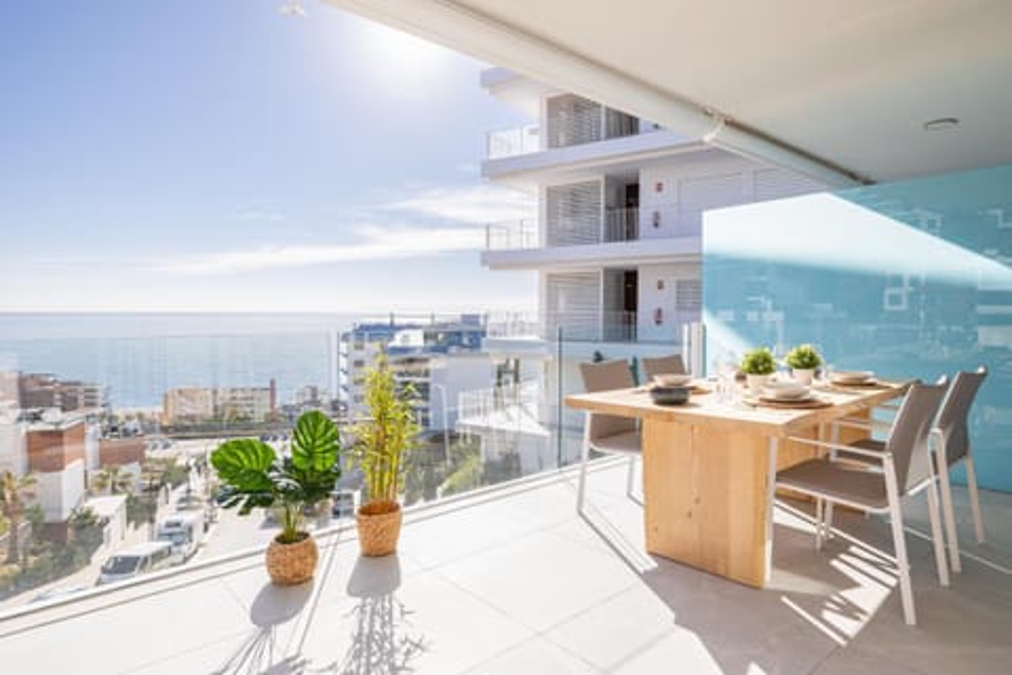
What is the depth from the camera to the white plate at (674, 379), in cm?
278.2
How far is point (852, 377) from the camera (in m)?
3.15
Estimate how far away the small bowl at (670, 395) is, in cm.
257.6
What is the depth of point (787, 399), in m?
2.54
